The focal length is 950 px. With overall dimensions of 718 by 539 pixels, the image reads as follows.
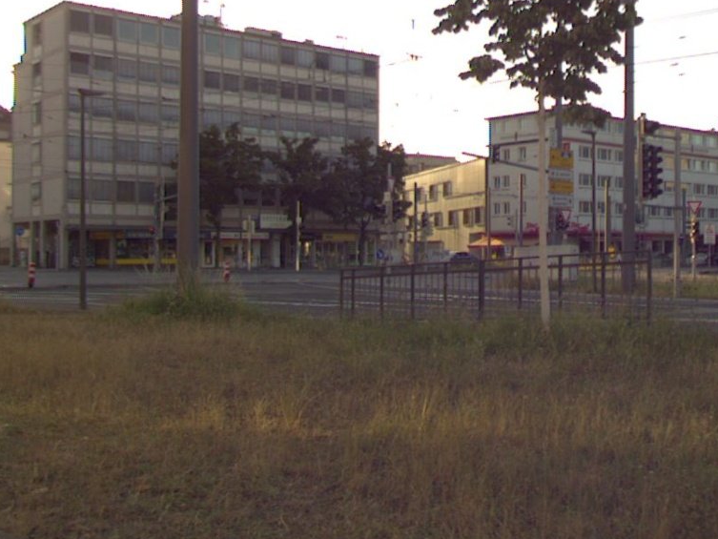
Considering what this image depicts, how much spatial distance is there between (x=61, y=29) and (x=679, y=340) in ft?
234

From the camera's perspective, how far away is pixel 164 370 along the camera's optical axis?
11334mm

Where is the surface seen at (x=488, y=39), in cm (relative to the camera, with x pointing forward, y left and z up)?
(1082, -151, 259)

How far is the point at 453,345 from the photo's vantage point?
11.2 meters

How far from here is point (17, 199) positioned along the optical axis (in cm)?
8199

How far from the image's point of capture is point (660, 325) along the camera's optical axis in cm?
1105

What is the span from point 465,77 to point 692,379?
4.35 meters

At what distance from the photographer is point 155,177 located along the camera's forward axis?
78.2 meters

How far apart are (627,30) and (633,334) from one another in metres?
3.50

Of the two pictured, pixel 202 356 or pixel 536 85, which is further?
pixel 202 356

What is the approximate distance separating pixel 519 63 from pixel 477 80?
604 millimetres

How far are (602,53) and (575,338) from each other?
126 inches

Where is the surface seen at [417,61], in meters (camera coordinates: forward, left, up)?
(21.09, -1.33, 4.52)

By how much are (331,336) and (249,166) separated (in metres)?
64.5

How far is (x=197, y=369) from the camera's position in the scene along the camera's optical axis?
1126cm

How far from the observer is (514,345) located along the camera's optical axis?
35.1 ft

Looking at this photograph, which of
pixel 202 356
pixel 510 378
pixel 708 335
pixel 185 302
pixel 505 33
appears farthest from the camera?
pixel 185 302

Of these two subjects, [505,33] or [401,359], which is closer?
[401,359]

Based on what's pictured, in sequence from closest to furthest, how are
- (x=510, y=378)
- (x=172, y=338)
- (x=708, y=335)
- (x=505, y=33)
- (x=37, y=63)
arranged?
(x=510, y=378) → (x=708, y=335) → (x=505, y=33) → (x=172, y=338) → (x=37, y=63)

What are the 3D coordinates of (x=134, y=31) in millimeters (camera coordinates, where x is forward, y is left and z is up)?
(76960, 17305, 18236)

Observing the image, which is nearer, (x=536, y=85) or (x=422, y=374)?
(x=422, y=374)

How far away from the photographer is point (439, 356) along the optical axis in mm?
10388

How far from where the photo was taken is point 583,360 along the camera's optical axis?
9.31 m
